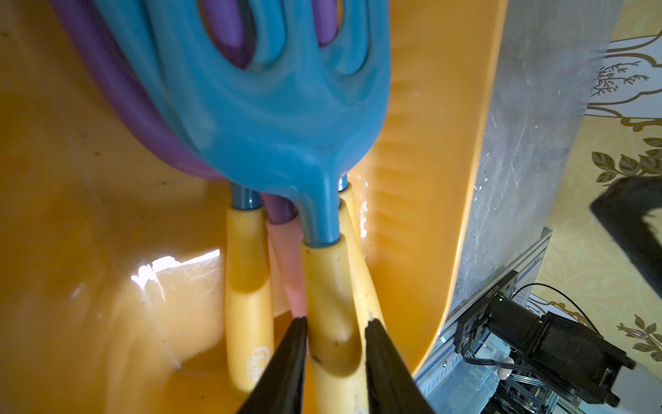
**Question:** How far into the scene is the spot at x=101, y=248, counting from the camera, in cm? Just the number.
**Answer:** 8.9

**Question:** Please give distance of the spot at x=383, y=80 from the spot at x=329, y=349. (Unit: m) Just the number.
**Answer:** 0.094

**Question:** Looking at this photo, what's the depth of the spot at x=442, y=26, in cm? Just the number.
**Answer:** 10.3

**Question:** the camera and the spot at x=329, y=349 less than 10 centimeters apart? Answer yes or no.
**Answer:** yes

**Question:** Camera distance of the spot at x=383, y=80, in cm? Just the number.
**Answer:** 8.5

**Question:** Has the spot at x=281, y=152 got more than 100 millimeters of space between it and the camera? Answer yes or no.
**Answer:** no

